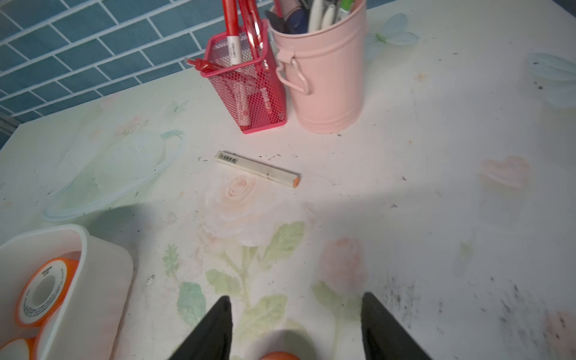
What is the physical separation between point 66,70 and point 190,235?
548 millimetres

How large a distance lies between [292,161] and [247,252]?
118 millimetres

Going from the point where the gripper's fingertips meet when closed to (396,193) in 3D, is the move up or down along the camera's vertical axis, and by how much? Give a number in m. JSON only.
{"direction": "up", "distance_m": 0.044}

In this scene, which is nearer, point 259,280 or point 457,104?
point 259,280

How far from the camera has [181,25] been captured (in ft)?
1.337

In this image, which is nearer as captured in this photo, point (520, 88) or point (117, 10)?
point (520, 88)

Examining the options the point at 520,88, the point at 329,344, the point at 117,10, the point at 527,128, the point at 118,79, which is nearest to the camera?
the point at 329,344

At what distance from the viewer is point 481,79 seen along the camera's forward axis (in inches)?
9.68

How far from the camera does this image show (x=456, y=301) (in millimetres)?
163

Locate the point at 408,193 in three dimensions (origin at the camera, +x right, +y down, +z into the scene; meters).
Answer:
(0.122, 0.007, 0.209)

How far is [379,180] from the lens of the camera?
0.732ft

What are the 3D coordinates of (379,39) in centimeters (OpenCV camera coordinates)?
(14.3, -22.1, 32.5)

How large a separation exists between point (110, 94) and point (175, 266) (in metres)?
0.509

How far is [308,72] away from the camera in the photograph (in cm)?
20.0

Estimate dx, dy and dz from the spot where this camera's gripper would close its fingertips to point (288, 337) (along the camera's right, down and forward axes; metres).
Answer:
(-0.003, 0.075, 0.086)

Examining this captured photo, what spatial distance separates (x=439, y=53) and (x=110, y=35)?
0.605 metres

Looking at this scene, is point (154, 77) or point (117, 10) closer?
point (117, 10)

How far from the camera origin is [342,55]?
0.187 metres

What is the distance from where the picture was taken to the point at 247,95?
0.255 meters

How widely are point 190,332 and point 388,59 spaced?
1.346 feet

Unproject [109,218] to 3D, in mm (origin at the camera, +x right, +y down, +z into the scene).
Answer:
(-276, 45, 307)

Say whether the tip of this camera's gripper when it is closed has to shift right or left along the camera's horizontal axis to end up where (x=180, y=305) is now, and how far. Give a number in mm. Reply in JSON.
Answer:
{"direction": "left", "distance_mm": 120}

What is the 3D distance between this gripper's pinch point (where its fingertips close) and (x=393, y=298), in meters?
0.124

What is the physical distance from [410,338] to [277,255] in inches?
6.29

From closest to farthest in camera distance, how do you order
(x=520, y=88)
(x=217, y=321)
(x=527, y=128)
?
1. (x=217, y=321)
2. (x=527, y=128)
3. (x=520, y=88)

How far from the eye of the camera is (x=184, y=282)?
230 millimetres

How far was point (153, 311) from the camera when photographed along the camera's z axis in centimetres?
22.4
